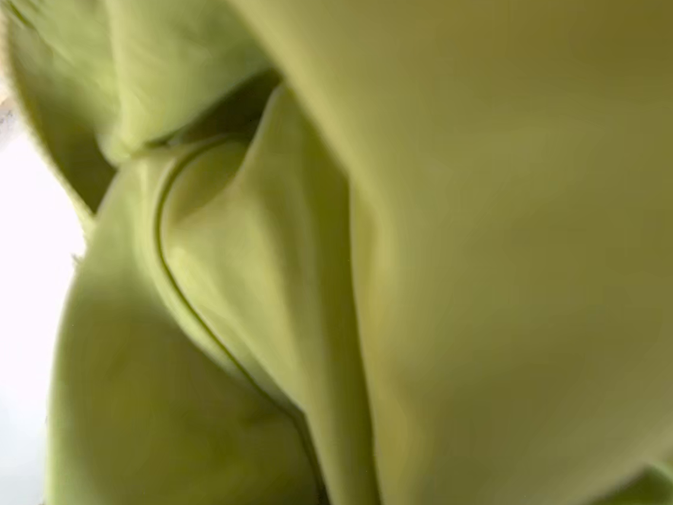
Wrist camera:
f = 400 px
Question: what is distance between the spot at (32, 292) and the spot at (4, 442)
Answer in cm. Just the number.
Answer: 16.9

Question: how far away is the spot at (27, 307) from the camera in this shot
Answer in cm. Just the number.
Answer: 40.5

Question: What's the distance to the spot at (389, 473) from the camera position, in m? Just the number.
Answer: 0.069

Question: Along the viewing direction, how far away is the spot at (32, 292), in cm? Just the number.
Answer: 39.7

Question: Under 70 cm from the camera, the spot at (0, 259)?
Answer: Yes.

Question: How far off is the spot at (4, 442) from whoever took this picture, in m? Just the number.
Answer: 0.452

